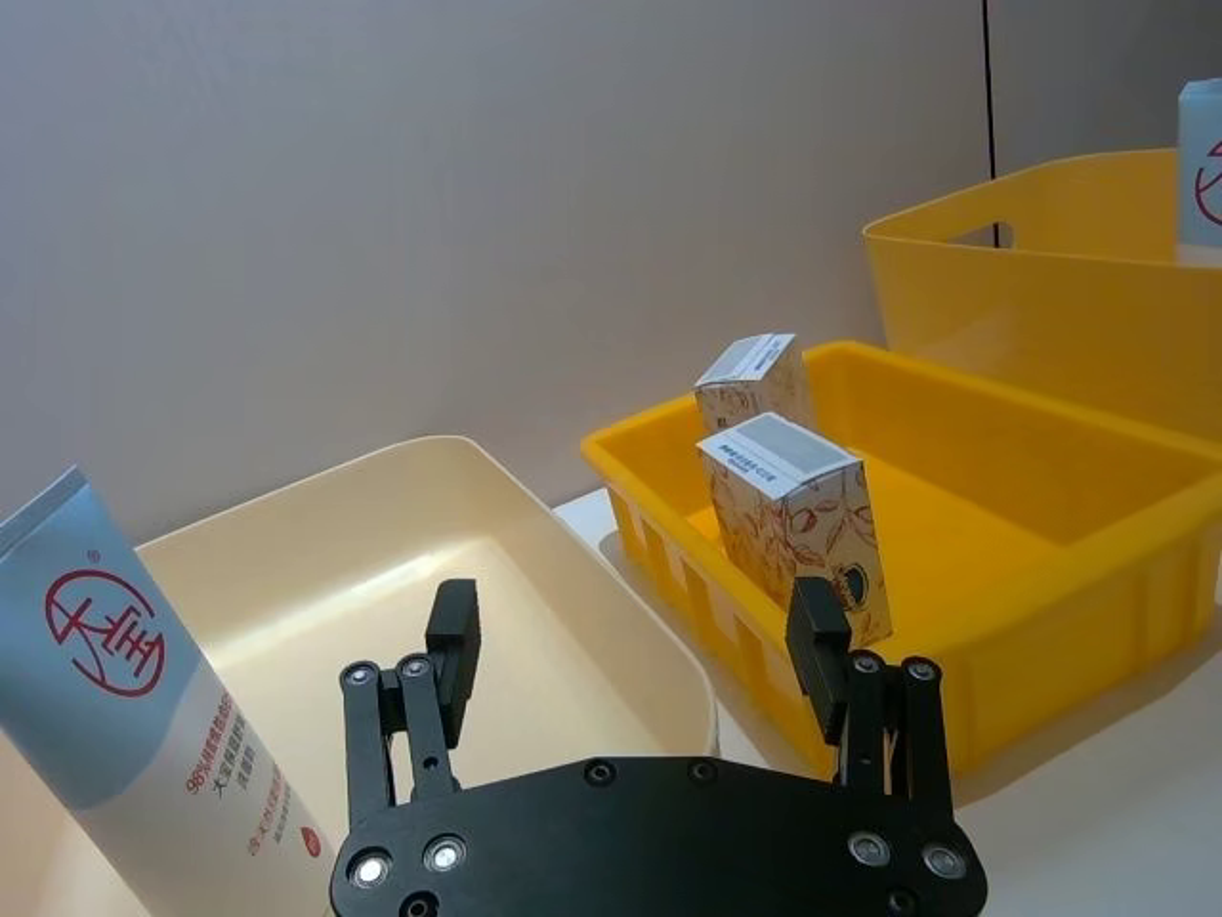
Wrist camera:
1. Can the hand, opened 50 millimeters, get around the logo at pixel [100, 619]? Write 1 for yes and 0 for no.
1
